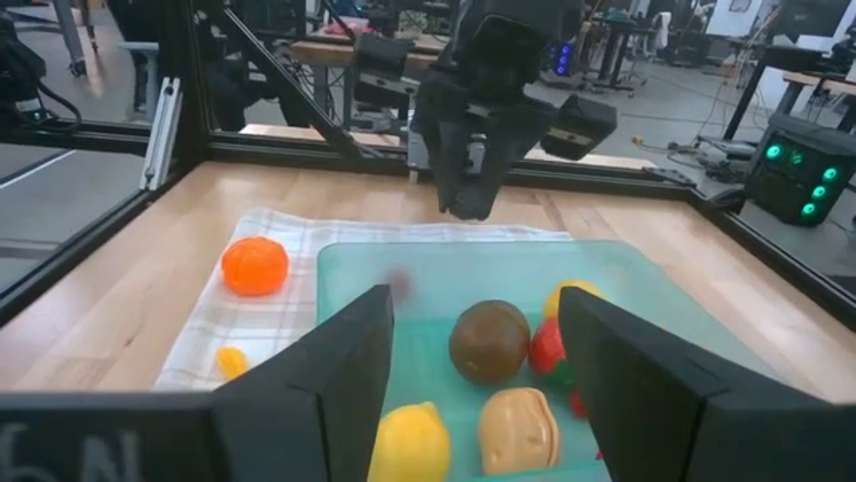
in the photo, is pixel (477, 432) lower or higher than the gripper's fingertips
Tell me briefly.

Pixel (477, 432) is lower in the photo.

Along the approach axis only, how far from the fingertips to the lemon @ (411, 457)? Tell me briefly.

About 0.061 meters.

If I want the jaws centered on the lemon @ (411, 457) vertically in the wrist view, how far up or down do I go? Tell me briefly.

Target offset 0.115 meters down.

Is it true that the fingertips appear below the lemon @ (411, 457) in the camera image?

No.

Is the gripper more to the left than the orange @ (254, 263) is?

no

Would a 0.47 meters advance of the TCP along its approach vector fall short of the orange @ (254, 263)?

no

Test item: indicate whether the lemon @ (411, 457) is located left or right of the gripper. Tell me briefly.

Left, no doubt.

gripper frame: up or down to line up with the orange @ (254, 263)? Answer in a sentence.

Go down.

